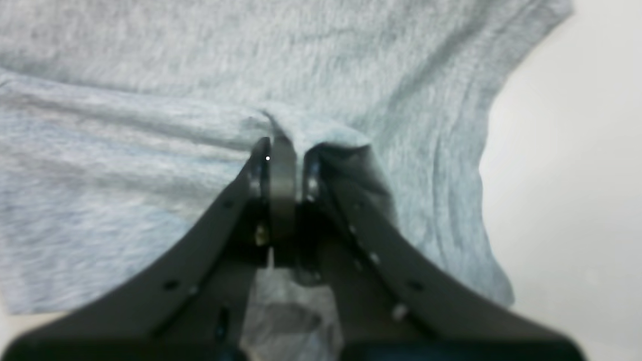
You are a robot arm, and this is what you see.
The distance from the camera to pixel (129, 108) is 126 millimetres.
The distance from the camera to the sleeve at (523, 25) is 149 millimetres.
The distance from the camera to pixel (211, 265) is 62 millimetres.
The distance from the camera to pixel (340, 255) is 81 millimetres.
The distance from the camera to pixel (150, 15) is 130 millimetres.
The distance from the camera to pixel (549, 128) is 164 millimetres.
